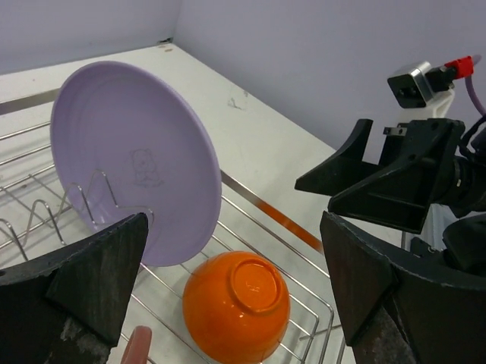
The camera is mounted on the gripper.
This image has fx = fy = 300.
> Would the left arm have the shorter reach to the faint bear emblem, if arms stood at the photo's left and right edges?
Yes.
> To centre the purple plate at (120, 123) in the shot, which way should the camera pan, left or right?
Left.
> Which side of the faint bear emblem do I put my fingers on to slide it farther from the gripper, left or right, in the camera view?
Right.
